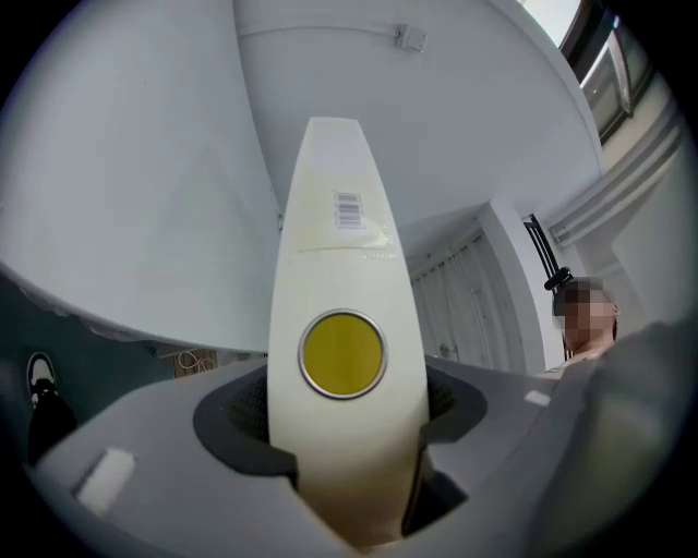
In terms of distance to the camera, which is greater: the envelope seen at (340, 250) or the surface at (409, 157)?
The more distant is the surface at (409, 157).
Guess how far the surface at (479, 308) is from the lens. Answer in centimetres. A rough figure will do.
It's 170 centimetres away.
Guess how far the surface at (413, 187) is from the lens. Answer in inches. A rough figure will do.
About 35 inches from the camera.
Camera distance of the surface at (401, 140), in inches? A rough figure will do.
Maybe 23 inches.
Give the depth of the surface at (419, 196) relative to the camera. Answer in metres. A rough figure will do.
Somewhere near 0.98 metres.
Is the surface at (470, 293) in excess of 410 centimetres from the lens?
No.
